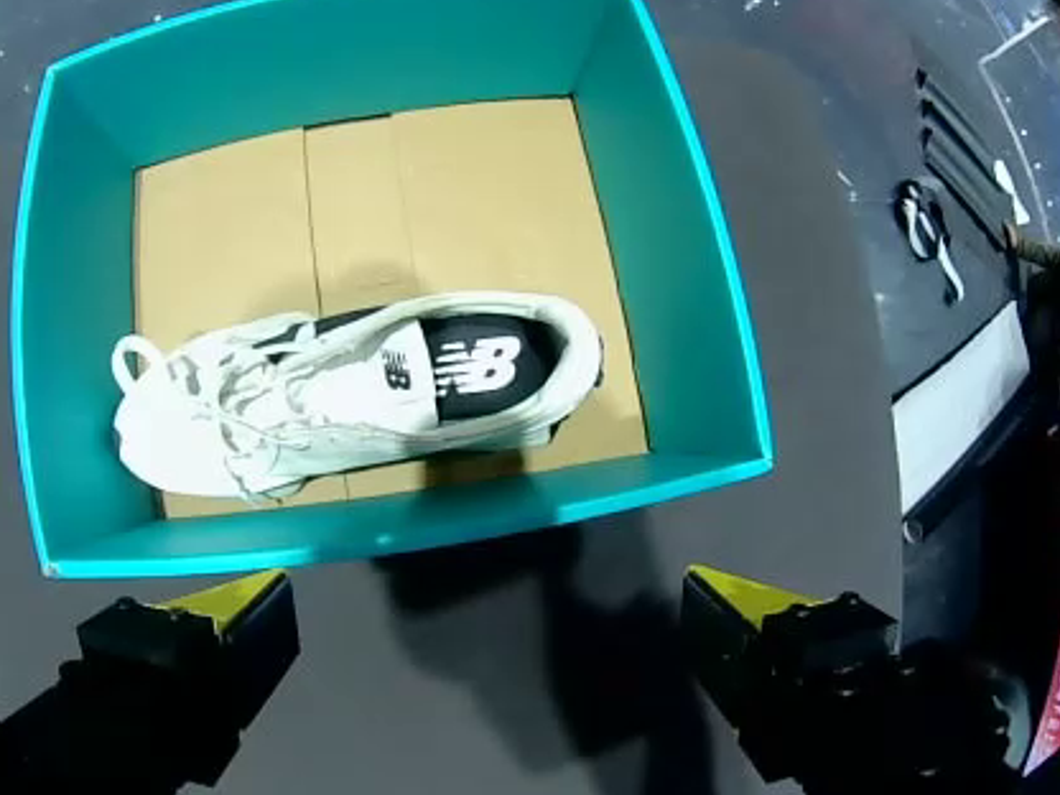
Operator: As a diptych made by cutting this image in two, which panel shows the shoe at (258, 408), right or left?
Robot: Left
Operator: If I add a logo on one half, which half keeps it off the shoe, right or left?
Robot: Right
